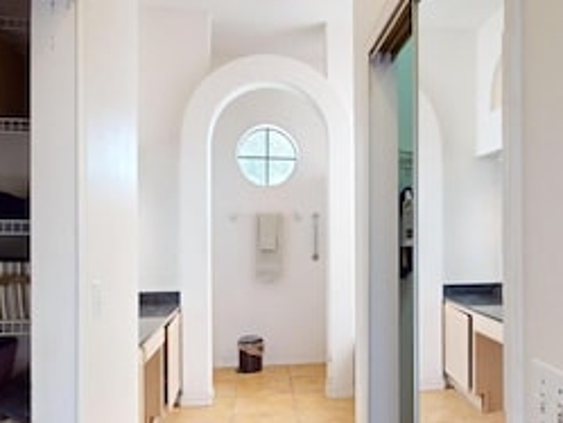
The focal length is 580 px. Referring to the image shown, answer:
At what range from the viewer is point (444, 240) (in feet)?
6.12

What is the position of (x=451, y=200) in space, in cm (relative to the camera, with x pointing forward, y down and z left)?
(183, -4, -56)

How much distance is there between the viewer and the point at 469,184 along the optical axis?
1.66 meters

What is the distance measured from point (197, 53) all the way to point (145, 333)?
7.90 feet

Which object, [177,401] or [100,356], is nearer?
[100,356]

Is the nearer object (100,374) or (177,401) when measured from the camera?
(100,374)

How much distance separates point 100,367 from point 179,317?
262 cm

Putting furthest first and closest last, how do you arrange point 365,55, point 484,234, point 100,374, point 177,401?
point 177,401 > point 365,55 > point 100,374 > point 484,234

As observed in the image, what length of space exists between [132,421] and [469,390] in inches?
54.1

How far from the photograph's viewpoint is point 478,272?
1599mm

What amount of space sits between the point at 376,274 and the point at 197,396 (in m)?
2.84

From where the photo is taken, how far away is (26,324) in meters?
1.90

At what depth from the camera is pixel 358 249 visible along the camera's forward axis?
2.42 meters

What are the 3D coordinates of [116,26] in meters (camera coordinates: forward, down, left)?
(2.23, -0.67, 0.57)

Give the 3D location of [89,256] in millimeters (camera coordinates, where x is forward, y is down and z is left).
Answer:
(1845, 139, 559)

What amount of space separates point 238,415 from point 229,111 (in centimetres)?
290

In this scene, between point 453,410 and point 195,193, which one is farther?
point 195,193

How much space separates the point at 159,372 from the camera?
373cm

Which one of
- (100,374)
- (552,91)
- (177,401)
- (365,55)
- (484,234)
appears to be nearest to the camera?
(552,91)

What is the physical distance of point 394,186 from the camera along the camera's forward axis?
86.4 inches

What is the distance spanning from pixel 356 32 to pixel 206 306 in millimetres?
2718

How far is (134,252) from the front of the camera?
247 cm

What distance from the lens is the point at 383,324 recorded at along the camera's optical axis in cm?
216
